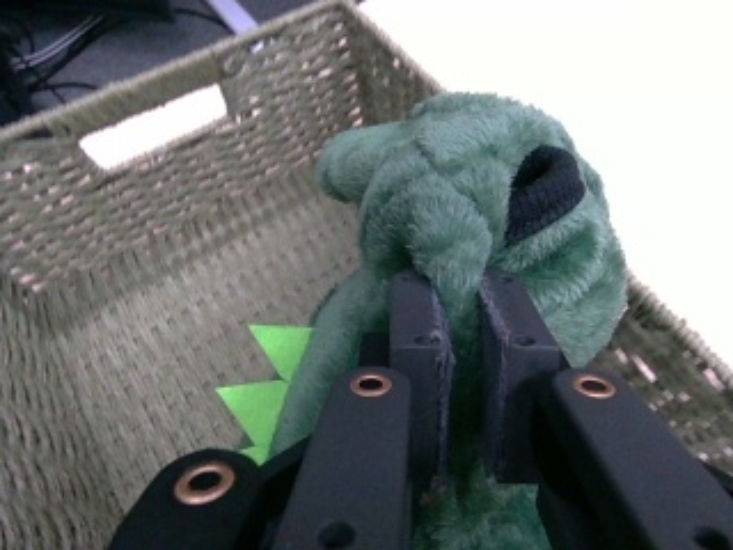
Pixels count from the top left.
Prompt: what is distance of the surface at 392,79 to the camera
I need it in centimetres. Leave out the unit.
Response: 28.6

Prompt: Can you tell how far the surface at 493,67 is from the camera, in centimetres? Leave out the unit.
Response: 41.8

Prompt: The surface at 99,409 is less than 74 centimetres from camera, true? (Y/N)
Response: Y

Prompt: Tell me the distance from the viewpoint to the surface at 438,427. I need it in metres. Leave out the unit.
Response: 0.082

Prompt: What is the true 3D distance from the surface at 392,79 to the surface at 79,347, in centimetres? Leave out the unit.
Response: 25.1

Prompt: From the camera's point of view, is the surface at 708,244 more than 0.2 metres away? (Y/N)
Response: Y

